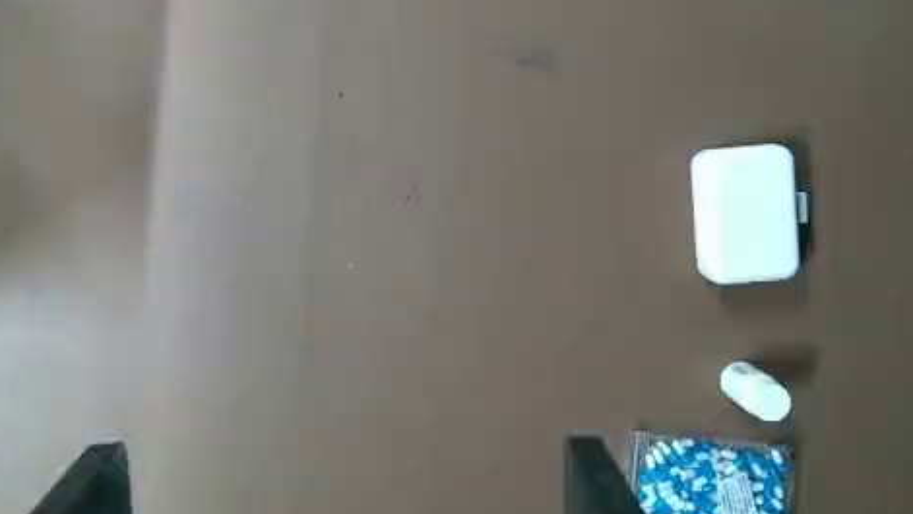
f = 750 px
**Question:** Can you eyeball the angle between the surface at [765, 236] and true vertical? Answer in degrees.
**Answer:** 89 deg

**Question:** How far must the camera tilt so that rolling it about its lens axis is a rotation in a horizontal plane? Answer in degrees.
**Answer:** 10 deg

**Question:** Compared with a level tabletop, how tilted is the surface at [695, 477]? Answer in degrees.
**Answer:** 4 deg

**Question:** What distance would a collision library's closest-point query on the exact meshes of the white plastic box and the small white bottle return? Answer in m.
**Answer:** 0.069 m

